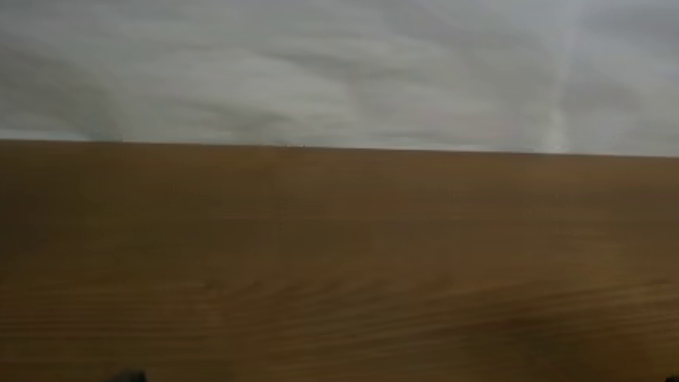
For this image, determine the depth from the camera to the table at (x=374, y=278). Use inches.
16in

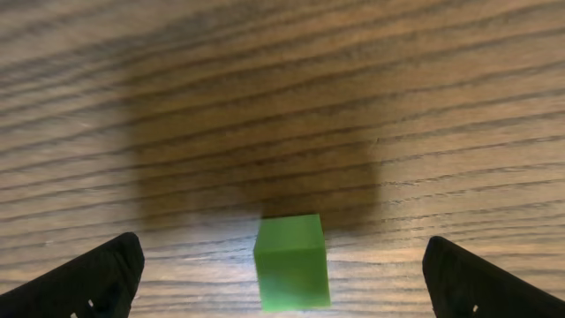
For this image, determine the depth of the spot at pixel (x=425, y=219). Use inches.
5in

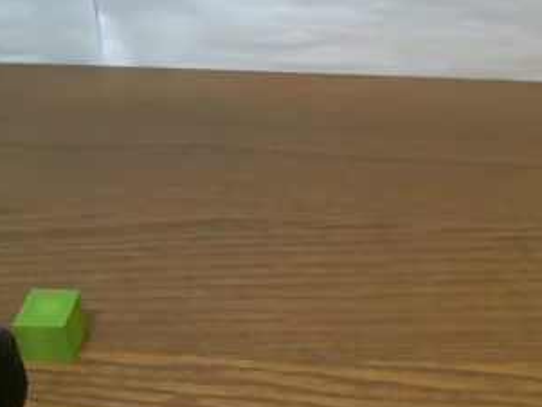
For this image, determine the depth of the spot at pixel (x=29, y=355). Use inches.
12in

